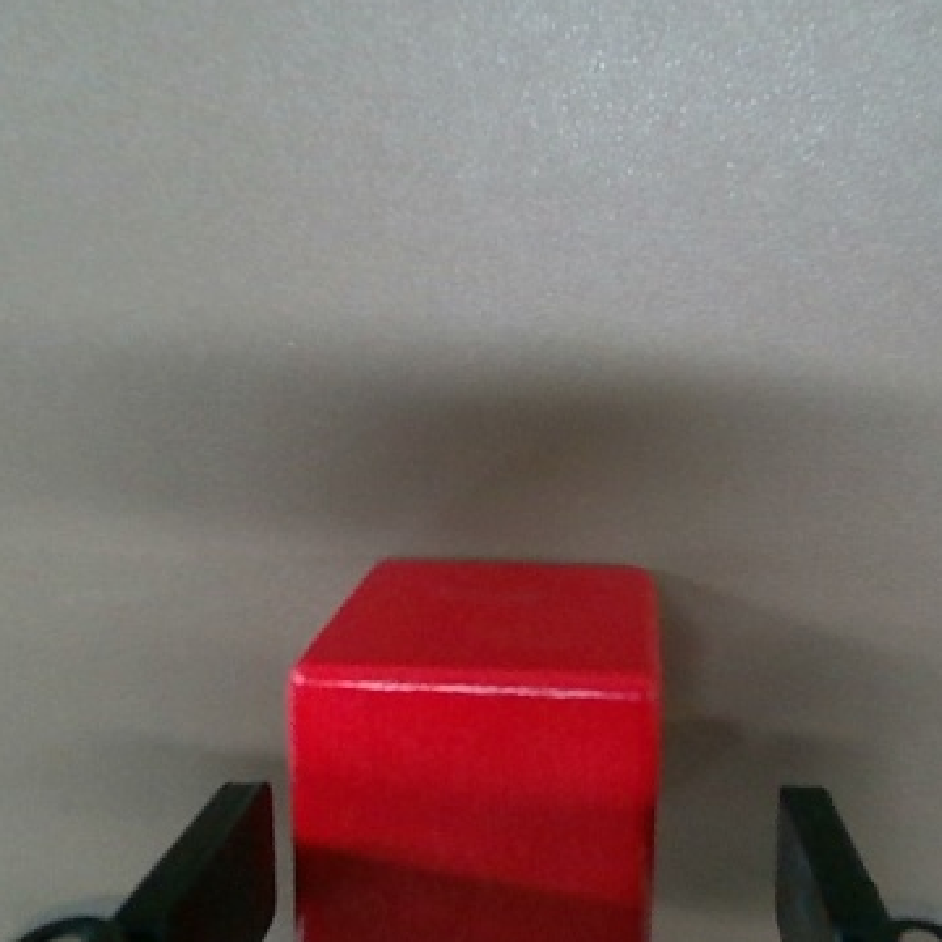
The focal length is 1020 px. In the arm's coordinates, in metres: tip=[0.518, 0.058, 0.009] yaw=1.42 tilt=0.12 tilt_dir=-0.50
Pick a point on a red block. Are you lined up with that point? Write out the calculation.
Red block: pixel (480, 775)
Spot straight below the gripper: (525, 823)
Gap right in the picture ~ -0.002 m
Gap up in the picture ~ 0.025 m
Picture right, in the arm's axes = (cos(yaw), sin(yaw)) = (cos(1.42), sin(1.42)) = (0.150, 0.989)
Picture up, in the arm's axes = (-sin(yaw), cos(yaw)) = (-0.989, 0.150)
Move = gap right * picture right + gap up * picture up = -0.002 * (0.150, 0.989) + 0.025 * (-0.989, 0.150) = (-0.025, 0.002) m
New position = tip + move = (0.518, 0.058) + (-0.025, 0.002) = (0.493, 0.060) m
Distance to move = sqrt((-0.025)**2 + 0.002**2) = 0.025 m
Lined up (within 0.02 m)? 0.025 >= 0.02, so no
